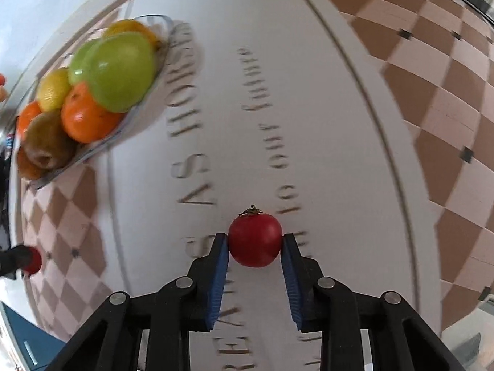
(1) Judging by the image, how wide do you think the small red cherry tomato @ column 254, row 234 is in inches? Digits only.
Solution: 1.2
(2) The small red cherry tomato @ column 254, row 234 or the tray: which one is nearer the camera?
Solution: small red cherry tomato
